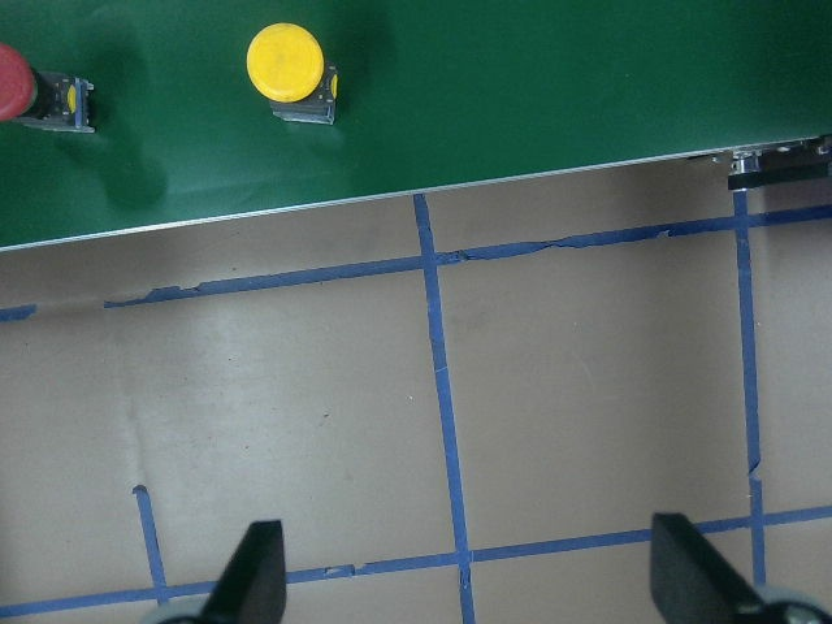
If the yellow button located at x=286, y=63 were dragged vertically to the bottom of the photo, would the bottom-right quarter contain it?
No

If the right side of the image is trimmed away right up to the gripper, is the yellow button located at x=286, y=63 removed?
No

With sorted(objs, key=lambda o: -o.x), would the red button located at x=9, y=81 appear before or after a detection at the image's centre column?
After

